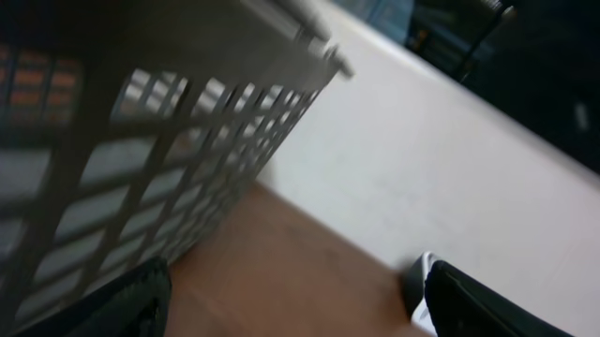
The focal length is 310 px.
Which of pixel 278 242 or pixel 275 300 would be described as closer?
pixel 275 300

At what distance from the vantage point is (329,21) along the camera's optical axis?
553 millimetres

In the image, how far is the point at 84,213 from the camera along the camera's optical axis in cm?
10.2

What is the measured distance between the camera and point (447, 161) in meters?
0.580

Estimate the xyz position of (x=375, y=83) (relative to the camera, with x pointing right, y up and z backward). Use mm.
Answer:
(135, 159, -566)

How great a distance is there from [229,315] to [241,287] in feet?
0.154

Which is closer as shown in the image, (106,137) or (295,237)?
(106,137)

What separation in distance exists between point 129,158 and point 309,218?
559mm

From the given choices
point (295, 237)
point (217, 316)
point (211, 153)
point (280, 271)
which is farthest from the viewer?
point (295, 237)

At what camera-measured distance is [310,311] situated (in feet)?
1.332

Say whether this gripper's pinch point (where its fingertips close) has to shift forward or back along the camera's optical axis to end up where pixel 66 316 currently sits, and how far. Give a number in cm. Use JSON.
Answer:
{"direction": "back", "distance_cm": 3.6}

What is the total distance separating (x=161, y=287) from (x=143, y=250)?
111 mm

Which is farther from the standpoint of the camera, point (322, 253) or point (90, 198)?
point (322, 253)

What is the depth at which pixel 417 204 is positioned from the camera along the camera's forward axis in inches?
24.00

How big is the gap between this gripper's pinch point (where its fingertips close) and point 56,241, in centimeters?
8.2

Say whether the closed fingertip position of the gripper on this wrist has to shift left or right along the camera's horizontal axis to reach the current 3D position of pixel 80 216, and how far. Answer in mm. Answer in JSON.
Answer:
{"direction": "left", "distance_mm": 73}

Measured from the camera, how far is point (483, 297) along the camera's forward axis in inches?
2.75

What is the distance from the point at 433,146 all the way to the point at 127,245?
54.7cm

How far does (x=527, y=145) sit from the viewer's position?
0.549 m

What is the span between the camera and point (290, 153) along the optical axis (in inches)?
24.72

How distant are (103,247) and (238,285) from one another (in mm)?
263

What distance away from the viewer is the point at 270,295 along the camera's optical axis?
0.390 metres

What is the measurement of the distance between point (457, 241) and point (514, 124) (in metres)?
0.249

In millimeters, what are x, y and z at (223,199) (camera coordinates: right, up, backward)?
(-78, -30, -299)

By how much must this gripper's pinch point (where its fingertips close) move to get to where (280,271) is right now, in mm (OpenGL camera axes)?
(-31, -115, -346)

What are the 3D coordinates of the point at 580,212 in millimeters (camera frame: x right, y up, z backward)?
(519, -82, -563)

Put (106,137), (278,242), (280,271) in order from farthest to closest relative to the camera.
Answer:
(278,242) > (280,271) > (106,137)
